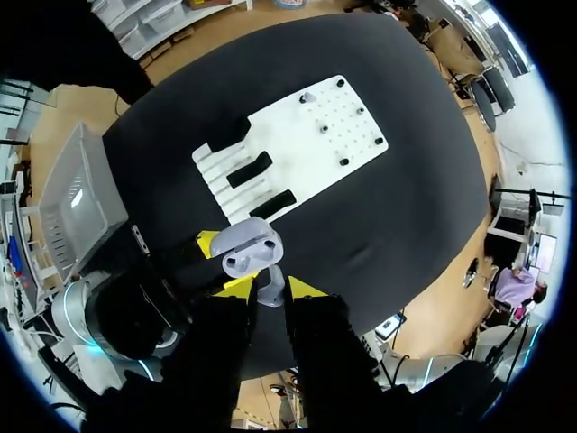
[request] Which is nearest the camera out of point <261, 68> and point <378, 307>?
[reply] Comparing how far point <261, 68> and point <378, 307> are from the camera, the nearer is point <261, 68>.
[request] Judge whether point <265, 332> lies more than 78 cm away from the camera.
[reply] No.
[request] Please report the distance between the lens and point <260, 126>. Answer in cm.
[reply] The z-distance from the camera to point <260, 126> is 27.2 cm.
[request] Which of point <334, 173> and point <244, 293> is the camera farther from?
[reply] Between point <334, 173> and point <244, 293>, the more distant from the lens is point <334, 173>.
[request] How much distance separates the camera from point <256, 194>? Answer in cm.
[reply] Measured from the camera, point <256, 194> is 28.1 cm away.
